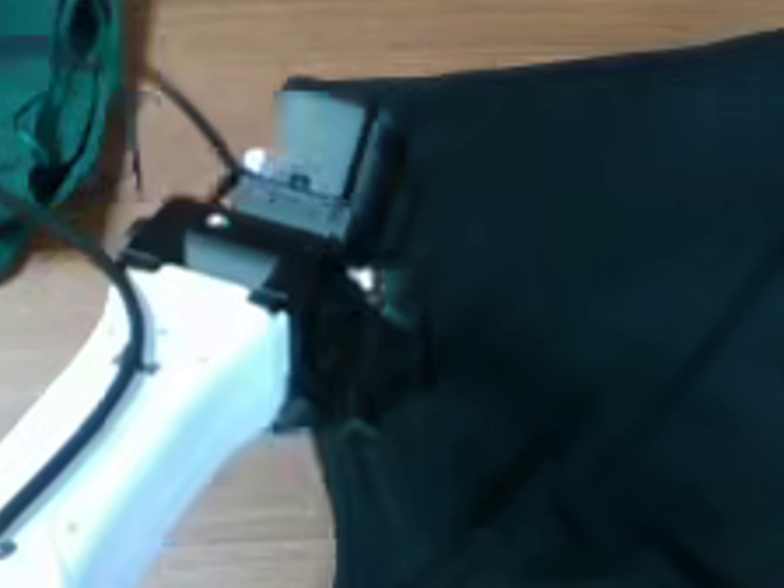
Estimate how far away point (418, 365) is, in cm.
77.9
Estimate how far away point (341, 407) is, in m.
0.78
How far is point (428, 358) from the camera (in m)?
0.78
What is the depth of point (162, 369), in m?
0.54
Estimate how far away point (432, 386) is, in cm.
77.8
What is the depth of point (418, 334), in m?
0.78
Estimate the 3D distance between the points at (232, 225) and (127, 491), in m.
0.15
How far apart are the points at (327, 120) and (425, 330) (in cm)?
14.2
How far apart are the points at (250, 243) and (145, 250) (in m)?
0.04
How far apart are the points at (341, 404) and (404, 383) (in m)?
0.03
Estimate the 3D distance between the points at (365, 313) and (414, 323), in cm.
4.8
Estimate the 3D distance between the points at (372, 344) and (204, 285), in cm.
17.4
